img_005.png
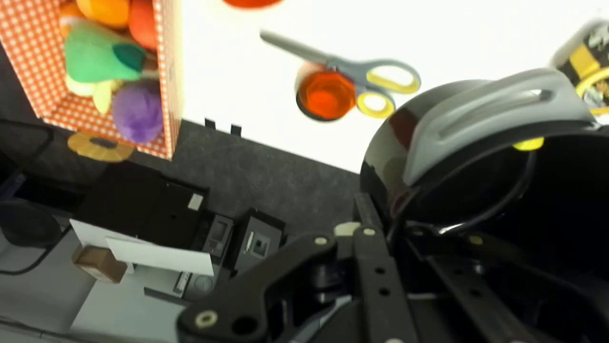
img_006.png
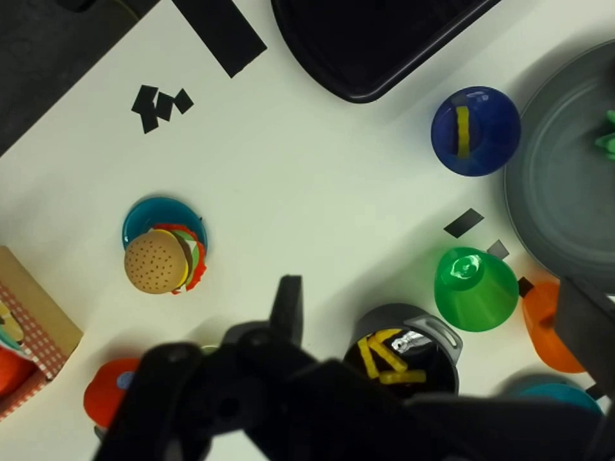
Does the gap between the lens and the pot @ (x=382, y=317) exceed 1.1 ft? Yes
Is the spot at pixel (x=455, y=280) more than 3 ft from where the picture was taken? No
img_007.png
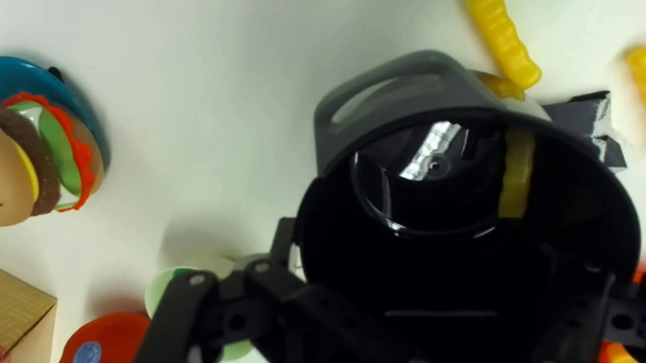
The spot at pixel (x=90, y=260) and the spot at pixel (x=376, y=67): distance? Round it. 1 ft
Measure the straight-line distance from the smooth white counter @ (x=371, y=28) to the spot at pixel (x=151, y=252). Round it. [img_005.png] 7 ft
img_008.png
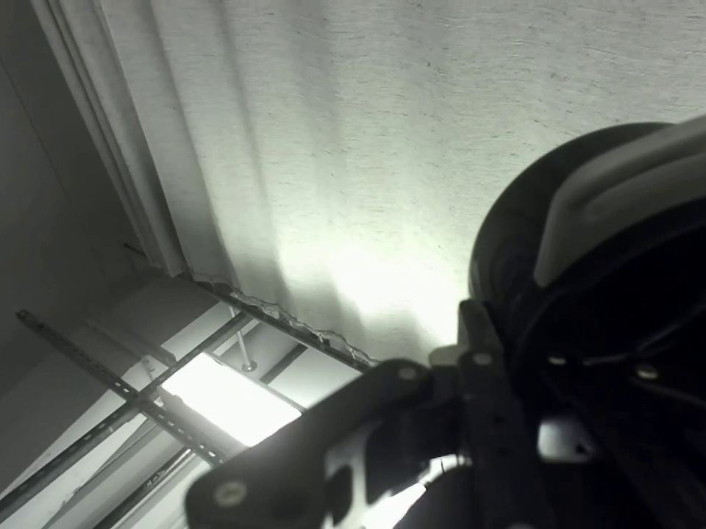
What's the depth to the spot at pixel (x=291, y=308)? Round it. 7 ft
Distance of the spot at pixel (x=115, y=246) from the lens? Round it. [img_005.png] 7 ft
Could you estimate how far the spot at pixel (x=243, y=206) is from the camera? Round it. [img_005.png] 8 ft
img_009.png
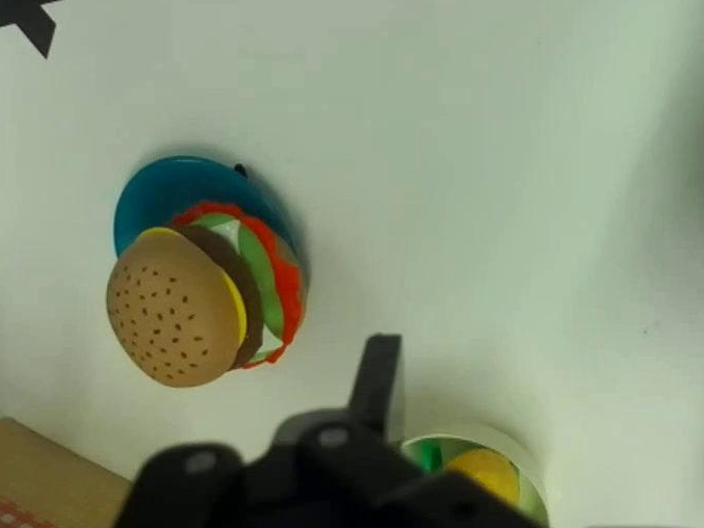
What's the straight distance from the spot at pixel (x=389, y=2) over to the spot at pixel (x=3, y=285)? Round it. 1 ft
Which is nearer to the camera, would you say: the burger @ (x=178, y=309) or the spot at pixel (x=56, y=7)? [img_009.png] The burger @ (x=178, y=309)
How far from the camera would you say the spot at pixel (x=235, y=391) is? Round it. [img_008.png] 6 ft
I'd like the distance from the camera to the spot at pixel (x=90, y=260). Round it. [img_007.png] 1 ft
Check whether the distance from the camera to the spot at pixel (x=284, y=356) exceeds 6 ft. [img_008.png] Yes
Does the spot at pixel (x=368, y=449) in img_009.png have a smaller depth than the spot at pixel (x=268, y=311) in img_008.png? Yes
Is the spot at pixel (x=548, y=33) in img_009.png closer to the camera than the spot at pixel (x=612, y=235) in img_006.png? Yes
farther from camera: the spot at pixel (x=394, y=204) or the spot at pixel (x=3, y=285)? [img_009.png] The spot at pixel (x=3, y=285)
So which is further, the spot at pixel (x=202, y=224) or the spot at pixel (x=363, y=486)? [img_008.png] The spot at pixel (x=202, y=224)
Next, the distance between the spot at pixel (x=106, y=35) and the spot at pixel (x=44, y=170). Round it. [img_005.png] 8 ft
